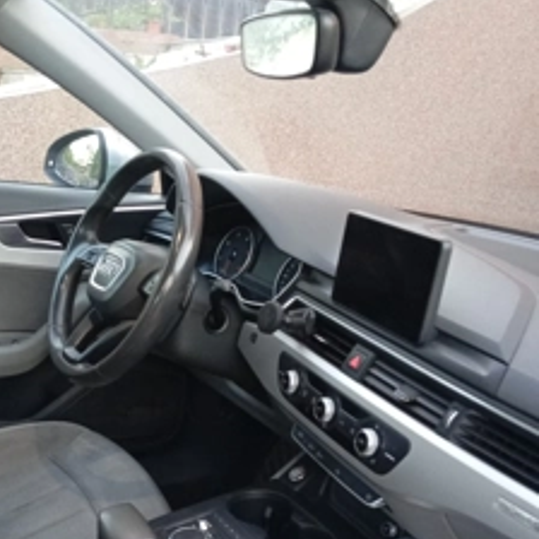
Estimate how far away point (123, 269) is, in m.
1.12
